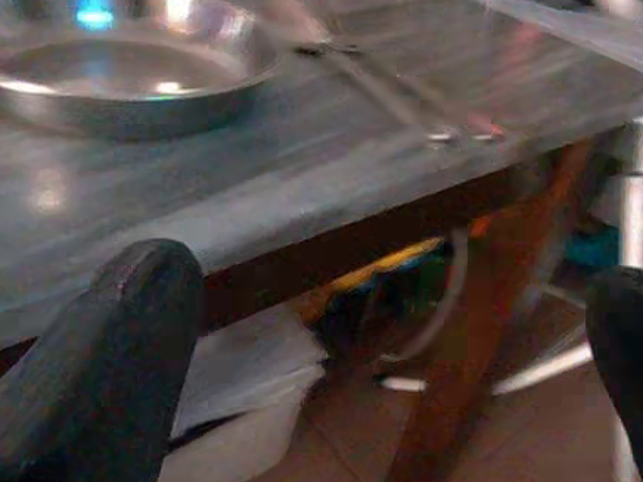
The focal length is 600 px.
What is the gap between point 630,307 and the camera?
0.089 metres

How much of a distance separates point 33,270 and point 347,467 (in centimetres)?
87.1

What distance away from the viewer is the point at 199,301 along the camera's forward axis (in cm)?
10.3

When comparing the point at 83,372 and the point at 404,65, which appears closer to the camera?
the point at 83,372

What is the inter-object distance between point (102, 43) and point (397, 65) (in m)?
0.173

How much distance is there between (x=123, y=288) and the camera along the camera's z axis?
80 mm

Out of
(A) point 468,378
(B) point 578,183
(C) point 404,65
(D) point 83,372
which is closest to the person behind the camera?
(D) point 83,372

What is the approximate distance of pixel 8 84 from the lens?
0.248m

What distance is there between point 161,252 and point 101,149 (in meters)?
0.171

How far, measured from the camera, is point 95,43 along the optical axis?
12.30 inches

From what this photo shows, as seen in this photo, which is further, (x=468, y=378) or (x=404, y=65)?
(x=468, y=378)

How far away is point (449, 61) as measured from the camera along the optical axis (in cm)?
40.2

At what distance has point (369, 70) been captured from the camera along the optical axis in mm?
355

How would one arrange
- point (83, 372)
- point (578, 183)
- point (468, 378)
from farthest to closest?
1. point (468, 378)
2. point (578, 183)
3. point (83, 372)

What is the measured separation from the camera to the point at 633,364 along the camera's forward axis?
8.7cm

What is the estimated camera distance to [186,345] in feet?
0.309

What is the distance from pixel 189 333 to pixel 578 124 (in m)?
0.360

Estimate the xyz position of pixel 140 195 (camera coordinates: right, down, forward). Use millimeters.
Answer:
(-67, -17, 230)

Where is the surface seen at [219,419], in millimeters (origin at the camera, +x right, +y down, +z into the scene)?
(-125, 219, 749)

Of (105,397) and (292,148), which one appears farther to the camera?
(292,148)

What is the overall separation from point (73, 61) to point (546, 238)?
42.6 cm

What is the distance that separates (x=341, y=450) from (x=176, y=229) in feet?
2.811

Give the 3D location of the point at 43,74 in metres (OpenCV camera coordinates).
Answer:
(-0.128, -0.077, 0.287)
